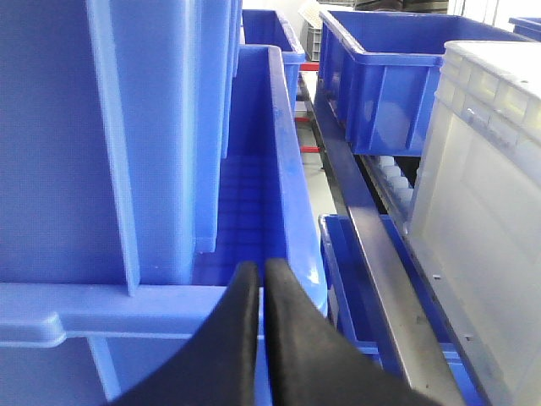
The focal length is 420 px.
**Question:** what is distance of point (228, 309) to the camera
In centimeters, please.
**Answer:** roughly 9.0 cm

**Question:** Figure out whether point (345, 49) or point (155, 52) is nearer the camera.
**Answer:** point (155, 52)

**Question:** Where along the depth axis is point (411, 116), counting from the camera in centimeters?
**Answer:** roughly 62.4 cm

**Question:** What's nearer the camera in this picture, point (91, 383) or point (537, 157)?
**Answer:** point (91, 383)

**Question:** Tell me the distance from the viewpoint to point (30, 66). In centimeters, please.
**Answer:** roughly 14.9 cm

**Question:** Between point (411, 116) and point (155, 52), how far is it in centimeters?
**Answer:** roughly 54.2 cm

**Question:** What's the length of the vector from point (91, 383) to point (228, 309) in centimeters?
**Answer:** roughly 15.5 cm

